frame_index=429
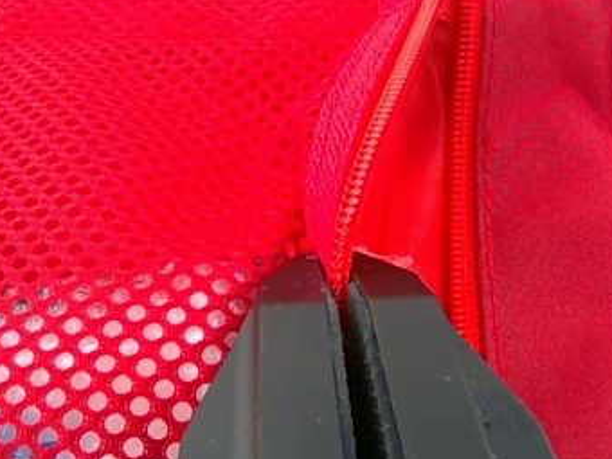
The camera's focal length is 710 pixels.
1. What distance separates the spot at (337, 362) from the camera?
around 69 mm
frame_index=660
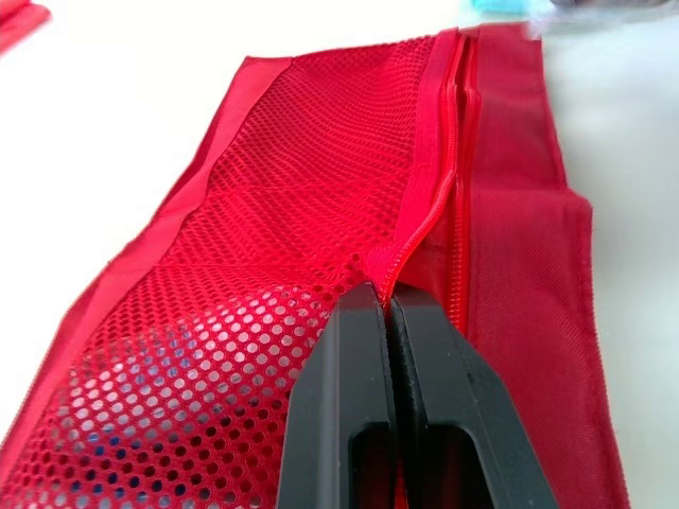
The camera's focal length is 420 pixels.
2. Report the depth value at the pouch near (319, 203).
around 151 mm
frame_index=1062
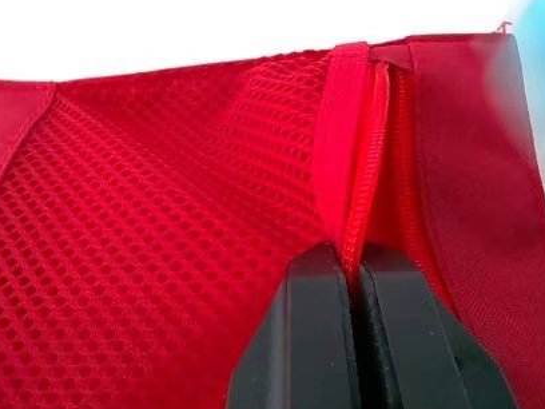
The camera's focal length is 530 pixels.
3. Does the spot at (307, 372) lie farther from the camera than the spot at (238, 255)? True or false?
false
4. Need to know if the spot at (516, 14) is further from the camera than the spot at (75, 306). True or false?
true
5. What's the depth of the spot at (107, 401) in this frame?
around 102 mm
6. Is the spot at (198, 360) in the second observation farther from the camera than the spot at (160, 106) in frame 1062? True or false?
false
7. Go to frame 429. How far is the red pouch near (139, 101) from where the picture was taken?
around 132 mm
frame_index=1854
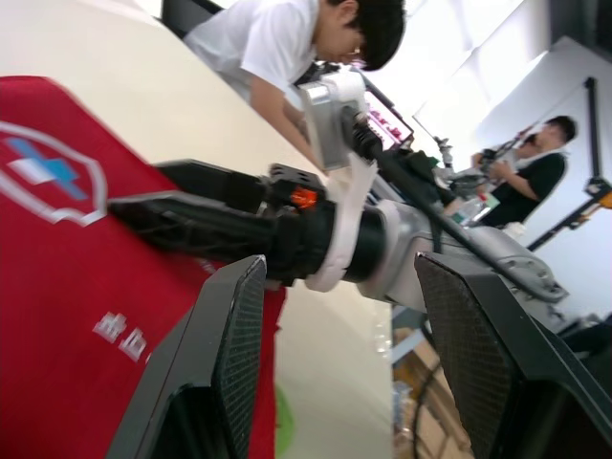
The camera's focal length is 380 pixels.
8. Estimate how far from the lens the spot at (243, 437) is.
around 71 mm
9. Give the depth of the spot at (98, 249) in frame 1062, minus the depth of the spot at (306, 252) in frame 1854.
-67 mm
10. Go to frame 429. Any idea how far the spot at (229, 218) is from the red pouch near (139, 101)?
around 35 mm
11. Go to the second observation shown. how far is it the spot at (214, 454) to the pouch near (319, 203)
around 88 mm
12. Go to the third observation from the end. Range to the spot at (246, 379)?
around 103 mm
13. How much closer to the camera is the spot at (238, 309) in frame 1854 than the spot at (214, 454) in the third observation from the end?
22 mm
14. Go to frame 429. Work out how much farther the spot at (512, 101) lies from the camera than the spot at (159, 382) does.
around 39 mm
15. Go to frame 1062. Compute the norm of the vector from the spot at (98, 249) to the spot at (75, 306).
around 14 mm
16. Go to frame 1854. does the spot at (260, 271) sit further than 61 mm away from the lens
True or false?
true
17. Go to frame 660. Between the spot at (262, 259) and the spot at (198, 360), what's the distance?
around 40 mm
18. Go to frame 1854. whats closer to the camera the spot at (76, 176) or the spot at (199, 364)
the spot at (199, 364)
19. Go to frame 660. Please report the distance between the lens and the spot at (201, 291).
around 129 mm
